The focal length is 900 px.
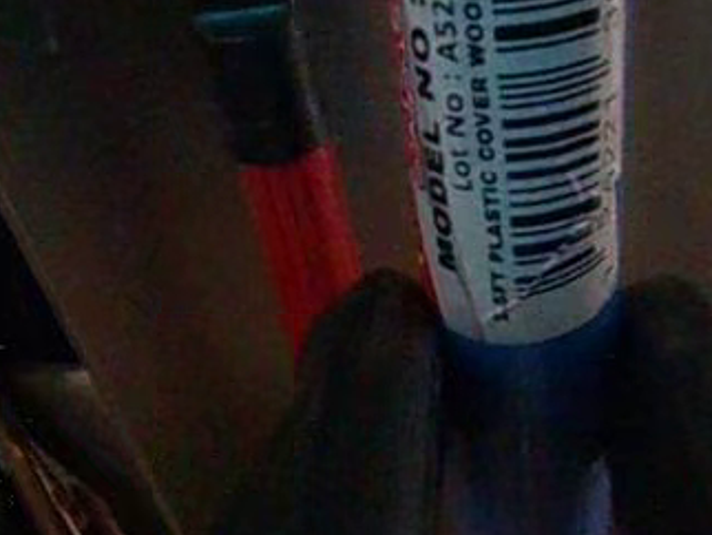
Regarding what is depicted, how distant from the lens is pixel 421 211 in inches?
3.13

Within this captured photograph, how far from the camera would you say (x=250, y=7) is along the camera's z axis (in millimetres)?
174

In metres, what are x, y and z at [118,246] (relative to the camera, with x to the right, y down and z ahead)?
(-0.118, -0.011, 0.459)

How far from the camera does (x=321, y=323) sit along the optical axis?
8.7cm

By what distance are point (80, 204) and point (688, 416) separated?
0.403 metres

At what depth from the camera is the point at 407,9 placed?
6.9 cm

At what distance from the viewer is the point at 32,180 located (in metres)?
0.422

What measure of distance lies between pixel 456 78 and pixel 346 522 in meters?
0.034

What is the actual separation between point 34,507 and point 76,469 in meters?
0.047

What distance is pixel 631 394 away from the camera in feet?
0.263

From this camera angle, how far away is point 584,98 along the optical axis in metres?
0.068

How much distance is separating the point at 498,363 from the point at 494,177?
2.0cm

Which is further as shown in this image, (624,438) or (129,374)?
(129,374)

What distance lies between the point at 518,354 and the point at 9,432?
2.592 ft

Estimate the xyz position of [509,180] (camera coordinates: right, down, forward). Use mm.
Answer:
(12, -7, 71)

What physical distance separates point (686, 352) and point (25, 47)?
37.2cm

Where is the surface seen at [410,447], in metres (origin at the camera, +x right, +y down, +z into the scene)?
(0.004, 0.014, 0.070)

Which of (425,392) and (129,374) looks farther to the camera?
(129,374)

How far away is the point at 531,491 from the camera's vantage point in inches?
3.59

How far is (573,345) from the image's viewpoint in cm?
8.0
